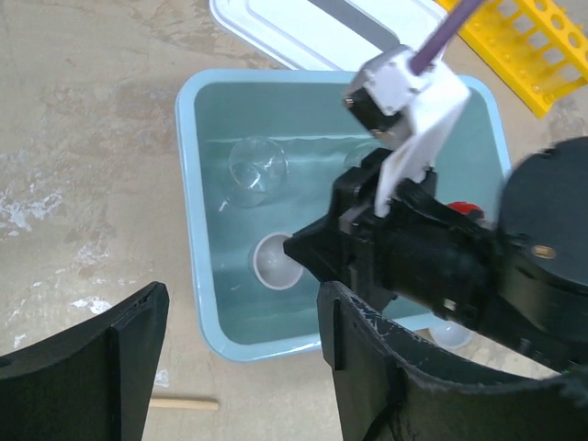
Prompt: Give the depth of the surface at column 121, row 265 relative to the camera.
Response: The camera is 379 millimetres from the surface at column 121, row 265.

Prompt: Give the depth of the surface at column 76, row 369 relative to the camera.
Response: The camera is 73 millimetres from the surface at column 76, row 369.

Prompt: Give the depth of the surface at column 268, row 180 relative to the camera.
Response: The camera is 435 millimetres from the surface at column 268, row 180.

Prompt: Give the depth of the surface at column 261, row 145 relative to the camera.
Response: The camera is 410 millimetres from the surface at column 261, row 145.

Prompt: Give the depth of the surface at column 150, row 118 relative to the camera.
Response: The camera is 413 millimetres from the surface at column 150, row 118.

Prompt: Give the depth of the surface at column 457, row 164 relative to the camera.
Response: The camera is 414 millimetres from the surface at column 457, row 164.

